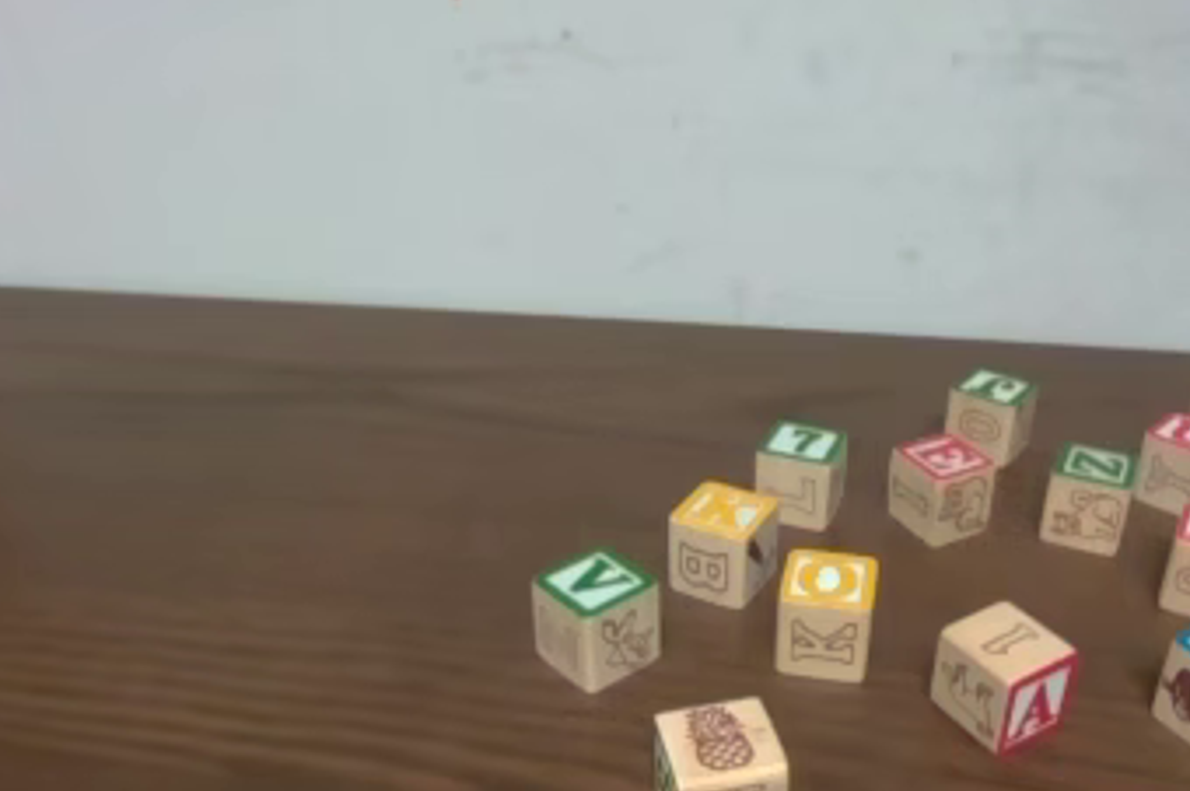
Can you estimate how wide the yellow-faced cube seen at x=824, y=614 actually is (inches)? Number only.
1.1
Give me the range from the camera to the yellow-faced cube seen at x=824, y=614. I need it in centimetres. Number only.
35.9
